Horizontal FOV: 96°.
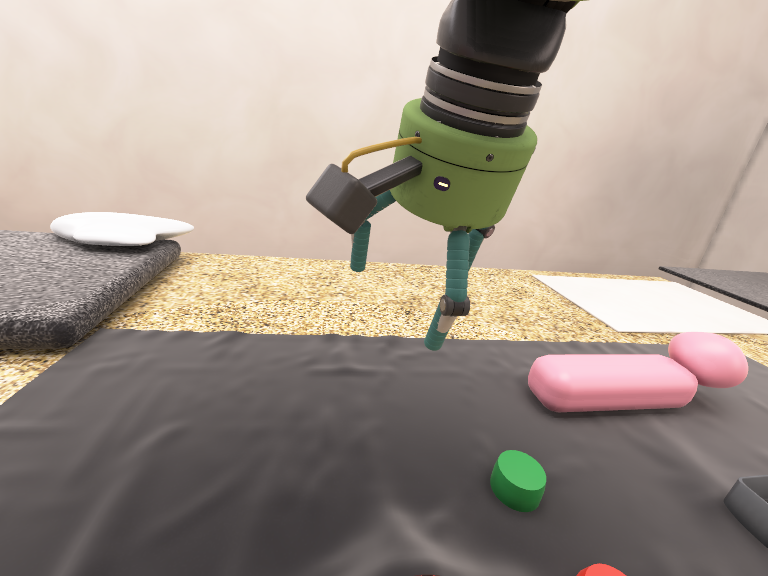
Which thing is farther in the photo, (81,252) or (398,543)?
(81,252)

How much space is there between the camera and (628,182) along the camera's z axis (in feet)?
7.183

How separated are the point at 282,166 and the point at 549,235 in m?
1.690

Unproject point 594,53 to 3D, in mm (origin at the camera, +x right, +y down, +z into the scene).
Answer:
(1129, -1258, 1857)

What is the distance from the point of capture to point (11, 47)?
1465 millimetres

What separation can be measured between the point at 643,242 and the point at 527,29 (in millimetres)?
2823

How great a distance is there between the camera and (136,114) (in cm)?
162.8

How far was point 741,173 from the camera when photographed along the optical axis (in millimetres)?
2301

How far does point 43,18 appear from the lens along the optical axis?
1.446m

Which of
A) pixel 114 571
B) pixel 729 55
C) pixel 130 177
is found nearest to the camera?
pixel 114 571

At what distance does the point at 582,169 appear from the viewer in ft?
6.904

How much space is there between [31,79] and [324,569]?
2.242 meters

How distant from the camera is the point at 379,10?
64.02 inches

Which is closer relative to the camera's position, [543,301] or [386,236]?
[543,301]

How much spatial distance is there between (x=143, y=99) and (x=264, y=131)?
1.776 feet

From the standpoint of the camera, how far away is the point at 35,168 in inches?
64.80

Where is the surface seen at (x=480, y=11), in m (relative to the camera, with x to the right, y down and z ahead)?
(0.044, -0.127, 0.159)

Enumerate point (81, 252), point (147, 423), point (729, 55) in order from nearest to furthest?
point (147, 423), point (81, 252), point (729, 55)

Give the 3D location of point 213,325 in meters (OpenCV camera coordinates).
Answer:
(-0.348, 0.077, 0.707)

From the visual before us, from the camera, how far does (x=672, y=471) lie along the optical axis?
0.482 m

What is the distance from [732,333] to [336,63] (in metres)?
1.852

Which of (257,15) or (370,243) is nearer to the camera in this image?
(257,15)

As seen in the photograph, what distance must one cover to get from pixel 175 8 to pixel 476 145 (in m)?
1.991
